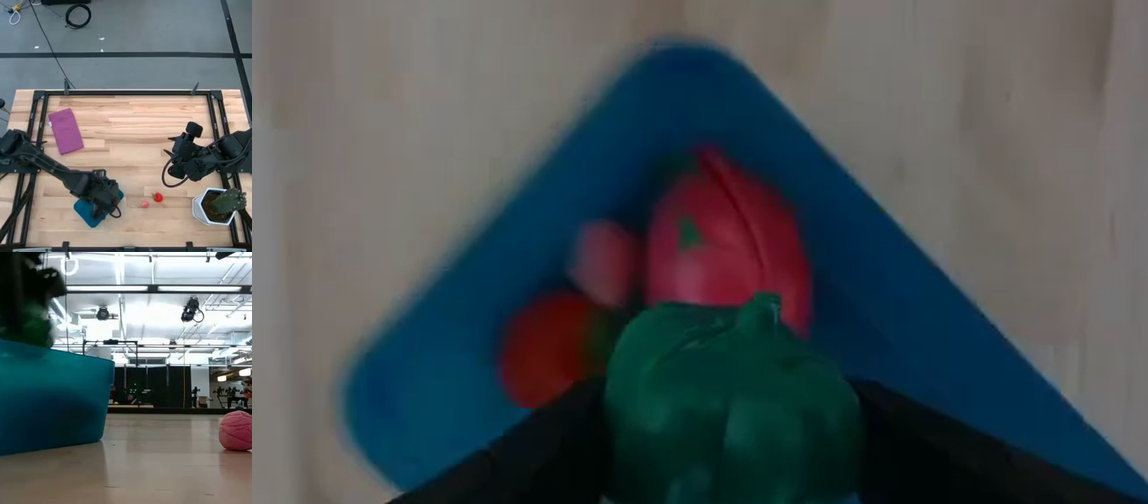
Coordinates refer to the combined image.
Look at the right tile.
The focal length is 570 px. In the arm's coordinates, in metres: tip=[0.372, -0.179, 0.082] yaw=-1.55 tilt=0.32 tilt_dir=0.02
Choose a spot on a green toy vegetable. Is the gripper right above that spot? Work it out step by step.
Green toy vegetable: pixel (727, 417)
Where the gripper would land: (726, 406)
Gap right in the image ≈ -0.002 m
Gap up in the image ≈ 0.003 m
Image right, in the arm's axes = (cos(yaw), sin(yaw)) = (cos(-1.55), sin(-1.55)) = (0.021, -1.000)
Image up, in the arm's axes = (-sin(yaw), cos(yaw)) = (1.000, 0.021)
Move = gap right × image right + gap up × image up = -0.002 × (0.021, -1.000) + 0.003 × (1.000, 0.021) = (0.003, 0.002) m
Target = tip + move = (0.372, -0.179) + (0.003, 0.002) = (0.375, -0.177) m
Distance to move = √(0.003² + 0.002²) = 0.004 m
Lined up (within 0.02 m)? 0.004 < 0.02, so yes
